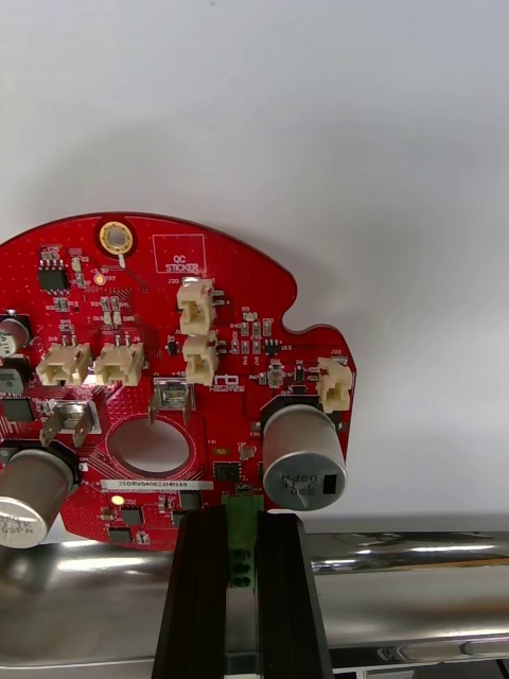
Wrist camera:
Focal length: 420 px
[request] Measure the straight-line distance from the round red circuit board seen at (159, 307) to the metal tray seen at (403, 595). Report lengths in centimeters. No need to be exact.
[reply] approx 12 centimeters
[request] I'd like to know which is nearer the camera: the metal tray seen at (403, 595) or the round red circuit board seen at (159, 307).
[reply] The round red circuit board sits closer.
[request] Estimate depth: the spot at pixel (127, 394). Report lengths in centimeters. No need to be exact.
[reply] 10 centimeters, roughly.
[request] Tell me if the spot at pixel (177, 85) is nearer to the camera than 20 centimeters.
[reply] Yes.
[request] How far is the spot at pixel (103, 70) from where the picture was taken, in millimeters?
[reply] 82 millimeters from the camera.
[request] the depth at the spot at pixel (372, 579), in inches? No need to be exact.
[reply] The camera is 5 inches from the spot at pixel (372, 579).
